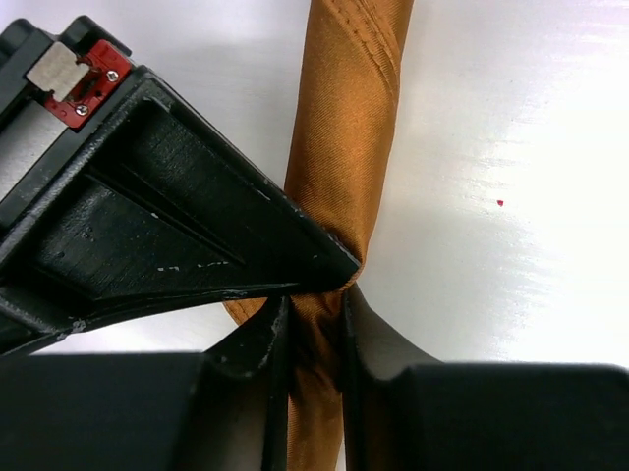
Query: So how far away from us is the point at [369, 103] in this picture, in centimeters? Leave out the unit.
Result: 12.1
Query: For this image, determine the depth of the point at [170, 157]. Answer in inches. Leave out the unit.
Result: 3.7
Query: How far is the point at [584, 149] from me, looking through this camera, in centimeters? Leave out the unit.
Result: 12.2
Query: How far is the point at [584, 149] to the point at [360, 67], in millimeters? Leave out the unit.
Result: 77
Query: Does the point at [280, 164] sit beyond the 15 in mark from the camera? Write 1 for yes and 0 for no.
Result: 0
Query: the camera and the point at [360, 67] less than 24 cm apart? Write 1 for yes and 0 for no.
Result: 1
